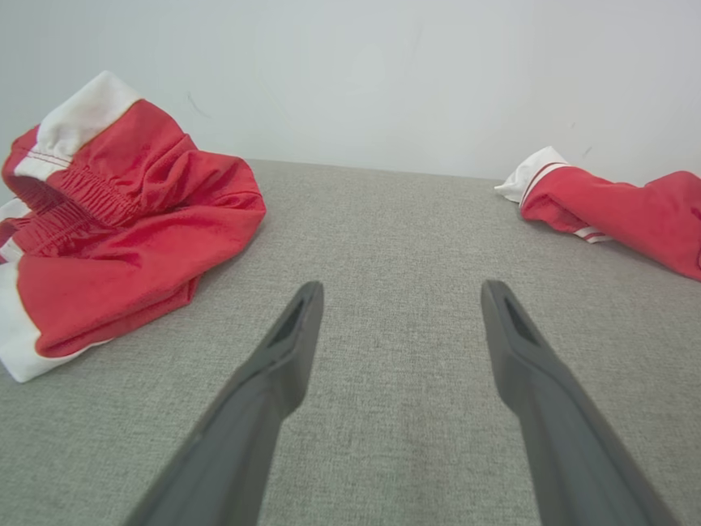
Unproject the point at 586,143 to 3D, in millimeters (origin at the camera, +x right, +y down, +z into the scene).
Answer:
(349, -180, 553)

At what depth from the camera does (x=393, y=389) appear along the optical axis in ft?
0.645

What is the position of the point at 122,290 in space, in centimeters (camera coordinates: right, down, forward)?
(-12.2, 1.5, 22.4)

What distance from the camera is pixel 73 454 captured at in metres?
0.181

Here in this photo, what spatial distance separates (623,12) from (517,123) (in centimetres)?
18.2

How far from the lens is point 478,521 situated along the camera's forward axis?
0.149 m

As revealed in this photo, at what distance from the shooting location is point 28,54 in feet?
2.013

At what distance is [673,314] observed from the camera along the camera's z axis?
0.750ft

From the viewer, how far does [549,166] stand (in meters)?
0.319

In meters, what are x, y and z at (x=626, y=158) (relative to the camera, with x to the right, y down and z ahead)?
(0.416, -0.160, 0.553)

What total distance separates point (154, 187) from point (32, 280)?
0.080 meters

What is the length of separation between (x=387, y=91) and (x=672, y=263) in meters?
0.429

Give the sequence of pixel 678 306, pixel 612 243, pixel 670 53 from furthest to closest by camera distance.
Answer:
pixel 670 53, pixel 612 243, pixel 678 306

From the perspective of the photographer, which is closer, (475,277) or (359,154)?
(475,277)

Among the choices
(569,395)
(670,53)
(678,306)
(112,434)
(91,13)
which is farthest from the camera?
(91,13)

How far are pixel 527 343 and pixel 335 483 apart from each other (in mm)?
123

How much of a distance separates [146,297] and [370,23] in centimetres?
47.0

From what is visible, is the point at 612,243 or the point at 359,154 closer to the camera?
the point at 612,243

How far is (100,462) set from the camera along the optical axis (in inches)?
6.99

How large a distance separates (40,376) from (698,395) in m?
0.348

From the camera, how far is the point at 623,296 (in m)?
0.243

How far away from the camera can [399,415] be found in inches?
7.31

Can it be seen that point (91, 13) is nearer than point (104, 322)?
No
